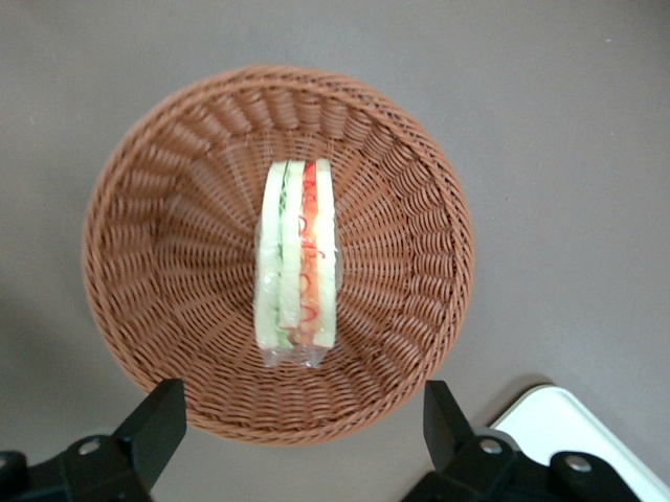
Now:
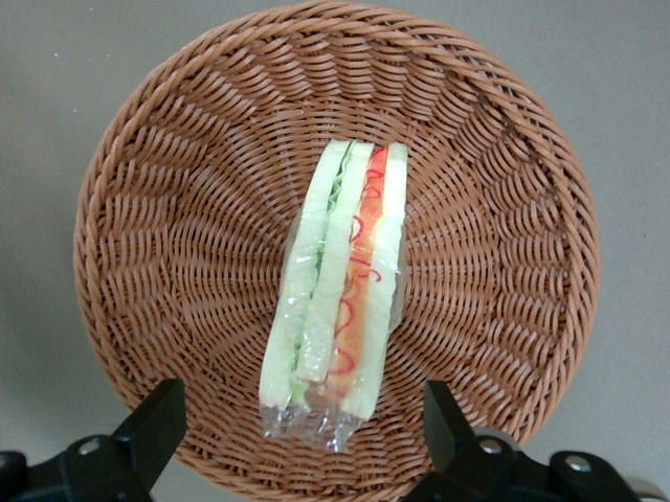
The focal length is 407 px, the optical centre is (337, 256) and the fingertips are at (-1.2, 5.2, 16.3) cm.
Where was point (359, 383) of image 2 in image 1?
[321, 324]
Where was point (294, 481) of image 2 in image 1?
[286, 423]
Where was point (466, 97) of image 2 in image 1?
[364, 121]
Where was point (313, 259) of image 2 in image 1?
[276, 250]
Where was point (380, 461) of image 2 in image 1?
[348, 396]
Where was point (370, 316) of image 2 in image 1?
[321, 281]
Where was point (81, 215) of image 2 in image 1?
[86, 248]
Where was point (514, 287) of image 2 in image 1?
[422, 250]
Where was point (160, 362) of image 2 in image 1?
[164, 354]
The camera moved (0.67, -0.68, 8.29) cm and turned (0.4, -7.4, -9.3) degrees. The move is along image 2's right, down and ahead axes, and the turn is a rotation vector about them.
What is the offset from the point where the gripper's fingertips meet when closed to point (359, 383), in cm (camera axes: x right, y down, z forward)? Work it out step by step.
Match in image 1: (321, 324)
Lens distortion: small
Corrected for the turn = (321, 324) rotated by (-0.4, 7.4, 9.3) degrees = (362, 328)
Parallax in y = 328 - 383 = -55 px
Pixels from centre = 328 - 256 = 72 px
Depth = (focal length * move down - pixels from centre * move ahead) / parallax = (407 * (-0.68) - 72 * 8.29) / (-55) = (-276.76 - 596.88) / (-55) = -873.64 / (-55) = 15.9 cm
Right of the camera = (x - centre x) * depth / focal length = (359 - 337) * 15.9 / 407 = 0.9 cm
Down from the camera = (y - centre y) * depth / focal length = (383 - 256) * 15.9 / 407 = 5.0 cm
Offset = (right, down, depth) - fingertips = (0.9, 5.0, 15.9) - (-1.2, 5.2, 16.3) = (2.1, -0.2, -0.4) cm
Between the fingers? maybe
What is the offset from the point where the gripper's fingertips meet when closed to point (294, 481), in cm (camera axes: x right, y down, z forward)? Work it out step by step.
Match in image 1: (286, 423)
Lens distortion: small
Corrected for the turn = (286, 423) rotated by (-0.4, 7.4, 9.3) degrees = (312, 418)
Parallax in y = 418 - 481 = -63 px
Pixels from centre = 418 - 256 = 162 px
Depth = (focal length * move down - pixels from centre * move ahead) / parallax = (407 * (-0.68) - 162 * 8.29) / (-63) = (-276.76 - 1342.98) / (-63) = -1619.74 / (-63) = 25.7 cm
Right of the camera = (x - centre x) * depth / focal length = (294 - 337) * 25.7 / 407 = -2.7 cm
Down from the camera = (y - centre y) * depth / focal length = (481 - 256) * 25.7 / 407 = 14.2 cm
Offset = (right, down, depth) - fingertips = (-2.7, 14.2, 25.7) - (-1.2, 5.2, 16.3) = (-1.5, 9.0, 9.4) cm
Between the fingers? no
